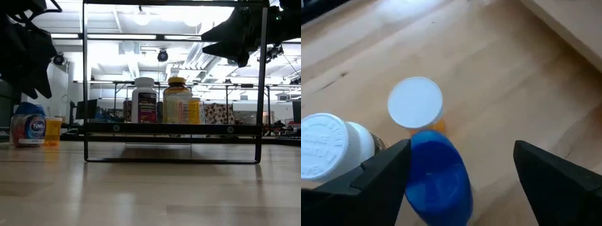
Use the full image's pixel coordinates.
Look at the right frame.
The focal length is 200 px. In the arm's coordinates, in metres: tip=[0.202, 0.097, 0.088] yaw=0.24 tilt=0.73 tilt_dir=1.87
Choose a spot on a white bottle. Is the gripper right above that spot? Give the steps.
White bottle: pixel (318, 145)
Where the gripper would land: (464, 172)
Error right in the image ~ -0.092 m
Error up in the image ~ 0.006 m
Image right, in the arm's axes = (cos(yaw), sin(yaw)) = (cos(0.24), sin(0.24)) = (0.971, 0.238)
Image up, in the arm's axes = (-sin(yaw), cos(yaw)) = (-0.238, 0.971)
Move = error right * image right + error up * image up = -0.092 * (0.971, 0.238) + 0.006 * (-0.238, 0.971) = (-0.091, -0.016) m
Target = tip + move = (0.202, 0.097) + (-0.091, -0.016) = (0.111, 0.081) m
Distance to move = sqrt((-0.091)**2 + (-0.016)**2) = 0.092 m
Lined up (within 0.02 m)? 0.092 >= 0.02, so no
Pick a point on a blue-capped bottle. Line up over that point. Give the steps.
Blue-capped bottle: pixel (438, 179)
Where the gripper would land: (464, 172)
Error right in the image ~ -0.016 m
Error up in the image ~ -0.015 m
Image right, in the arm's axes = (cos(yaw), sin(yaw)) = (cos(0.24), sin(0.24)) = (0.971, 0.238)
Image up, in the arm's axes = (-sin(yaw), cos(yaw)) = (-0.238, 0.971)
Move = error right * image right + error up * image up = -0.016 * (0.971, 0.238) + (-0.015) * (-0.238, 0.971) = (-0.012, -0.018) m
Target = tip + move = (0.202, 0.097) + (-0.012, -0.018) = (0.190, 0.079) m
Distance to move = sqrt((-0.012)**2 + (-0.018)**2) = 0.022 m
Lined up before moving (within 0.02 m)? 0.022 >= 0.02, so no
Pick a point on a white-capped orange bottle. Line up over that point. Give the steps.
White-capped orange bottle: pixel (416, 103)
Where the gripper would land: (464, 172)
Error right in the image ~ -0.038 m
Error up in the image ~ 0.045 m
Image right, in the arm's axes = (cos(yaw), sin(yaw)) = (cos(0.24), sin(0.24)) = (0.971, 0.238)
Image up, in the arm's axes = (-sin(yaw), cos(yaw)) = (-0.238, 0.971)
Move = error right * image right + error up * image up = -0.038 * (0.971, 0.238) + 0.045 * (-0.238, 0.971) = (-0.048, 0.035) m
Target = tip + move = (0.202, 0.097) + (-0.048, 0.035) = (0.154, 0.132) m
Distance to move = sqrt((-0.048)**2 + 0.035**2) = 0.059 m
Lined up before moving (within 0.02 m)? 0.059 >= 0.02, so no
